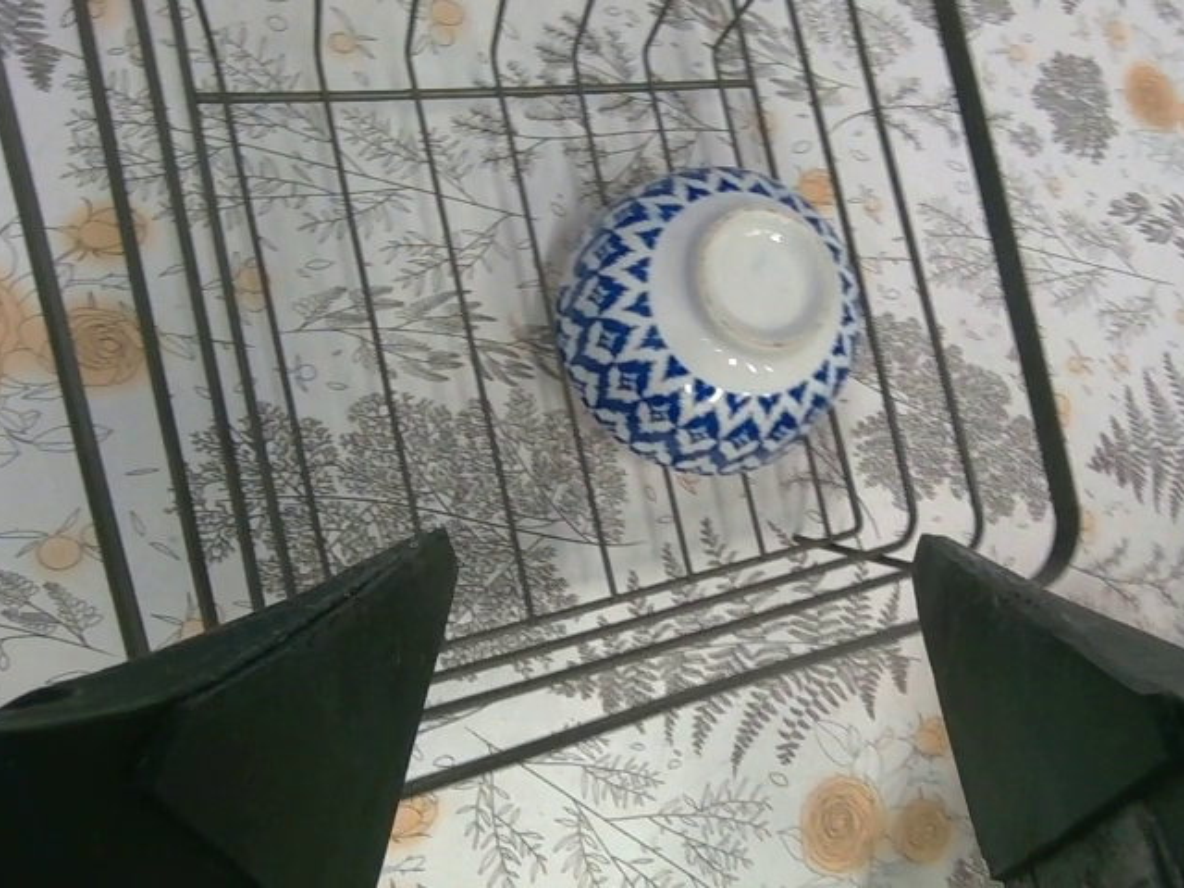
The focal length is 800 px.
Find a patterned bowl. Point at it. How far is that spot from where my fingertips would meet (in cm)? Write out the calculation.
Where the fingertips would meet: pixel (676, 553), depth ≈ 14.9 cm
Patterned bowl: pixel (709, 300), depth ≈ 24.8 cm
Ahead = object depth - fingertip depth = 24.8 - 14.9 = 9.9 cm
Right of the fingertips ≈ 0.9 cm
Down from the fingertips ≈ -6.6 cm
Distance = √(ahead² + right² + down²) = √(9.9² + 0.9² + (-6.6)²) = 11.9 cm
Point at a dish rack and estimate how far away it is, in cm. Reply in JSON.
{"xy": [354, 158], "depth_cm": 29.3}
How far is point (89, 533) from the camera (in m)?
0.251
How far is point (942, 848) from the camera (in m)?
0.347
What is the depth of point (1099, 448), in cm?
40.6
